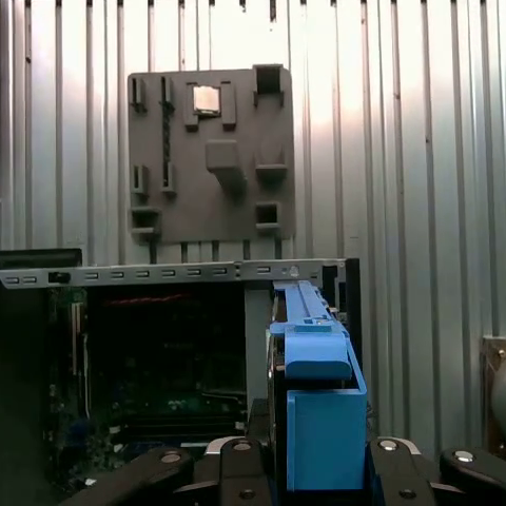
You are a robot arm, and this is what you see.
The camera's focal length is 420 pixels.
Exceeds 100 millimetres in width: the grey parts holder?
[A] Yes
[B] No
=> [A] Yes
